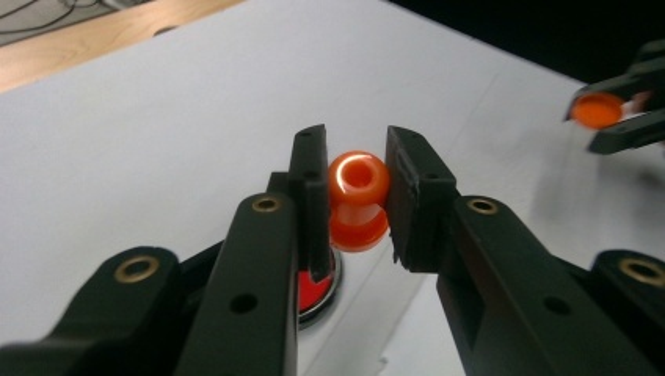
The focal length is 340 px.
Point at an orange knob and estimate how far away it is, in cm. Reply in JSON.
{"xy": [358, 177], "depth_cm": 10.3}
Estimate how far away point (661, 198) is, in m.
0.296
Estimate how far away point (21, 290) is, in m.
0.169
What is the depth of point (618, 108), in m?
0.211
